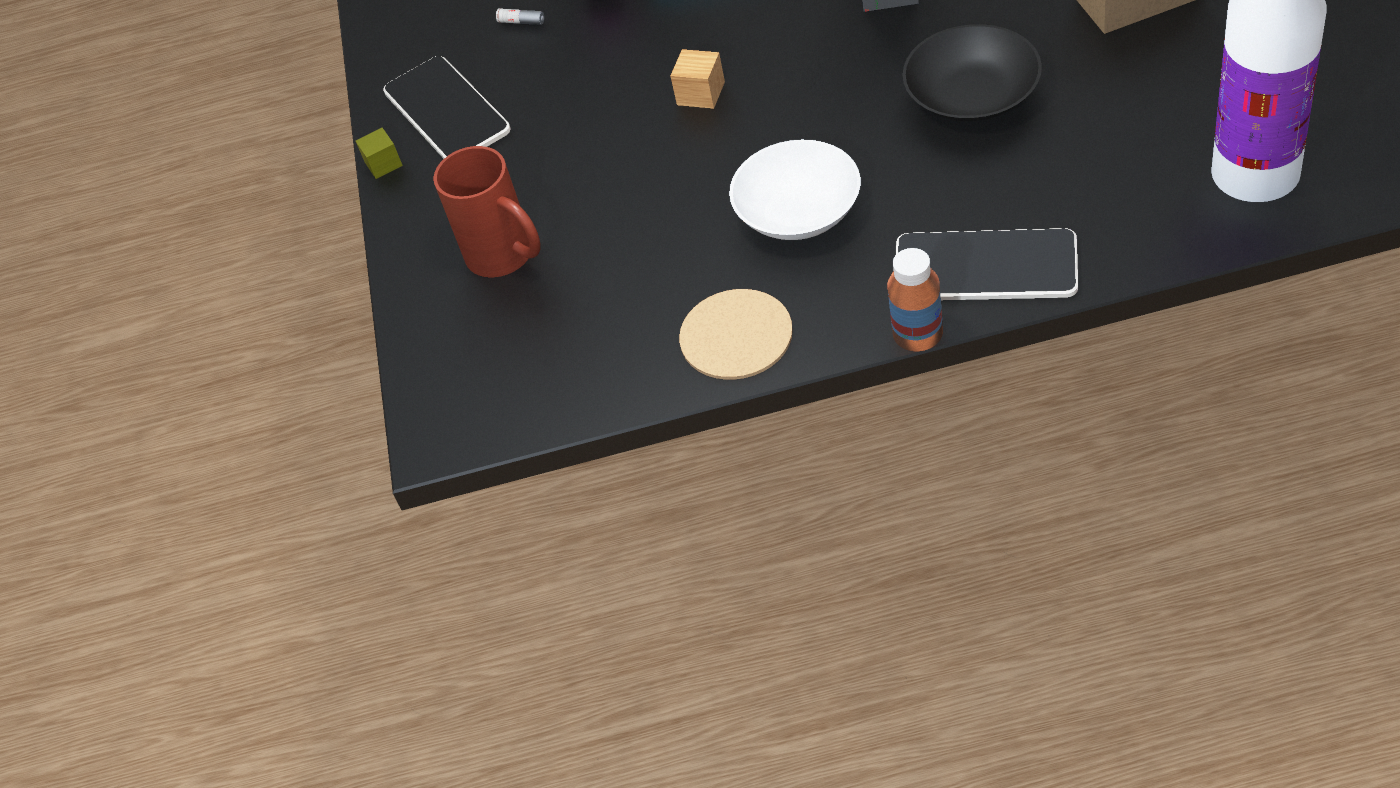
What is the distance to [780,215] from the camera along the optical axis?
5.232ft

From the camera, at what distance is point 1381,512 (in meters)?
2.080

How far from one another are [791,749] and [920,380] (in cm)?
55.8

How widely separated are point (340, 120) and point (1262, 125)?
1.752 m

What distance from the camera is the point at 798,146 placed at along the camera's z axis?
1608 mm

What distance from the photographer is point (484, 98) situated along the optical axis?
1.757 meters

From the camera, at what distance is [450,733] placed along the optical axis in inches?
82.52

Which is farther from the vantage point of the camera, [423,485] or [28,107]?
[28,107]

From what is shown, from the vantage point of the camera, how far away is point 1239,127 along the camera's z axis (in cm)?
146.3

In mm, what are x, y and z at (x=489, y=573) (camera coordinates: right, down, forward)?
(-271, 231, 2231)

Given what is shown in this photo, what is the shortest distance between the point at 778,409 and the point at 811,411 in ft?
2.684

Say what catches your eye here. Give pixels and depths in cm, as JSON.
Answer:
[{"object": "mug", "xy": [487, 214], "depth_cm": 154.8}, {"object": "phone", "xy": [1000, 262], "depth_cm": 151.2}]

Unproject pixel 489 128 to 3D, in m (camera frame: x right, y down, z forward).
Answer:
(-0.210, -0.265, 1.726)

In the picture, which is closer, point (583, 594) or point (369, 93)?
point (369, 93)

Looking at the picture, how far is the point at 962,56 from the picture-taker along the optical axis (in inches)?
66.14

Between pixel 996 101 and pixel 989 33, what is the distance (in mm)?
77

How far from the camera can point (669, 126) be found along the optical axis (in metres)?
1.698

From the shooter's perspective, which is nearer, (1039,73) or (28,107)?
(1039,73)
